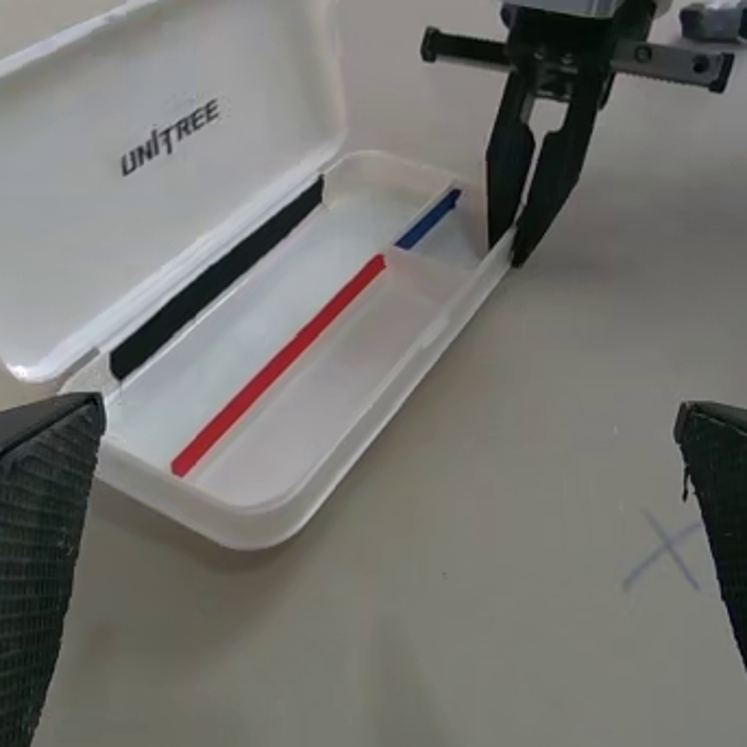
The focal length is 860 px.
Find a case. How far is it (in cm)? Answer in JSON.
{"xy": [140, 216], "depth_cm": 31.3}
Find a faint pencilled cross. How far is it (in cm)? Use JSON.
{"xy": [671, 543], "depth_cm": 21.9}
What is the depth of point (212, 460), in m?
0.286
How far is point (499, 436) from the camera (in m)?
0.261
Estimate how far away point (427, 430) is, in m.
0.273
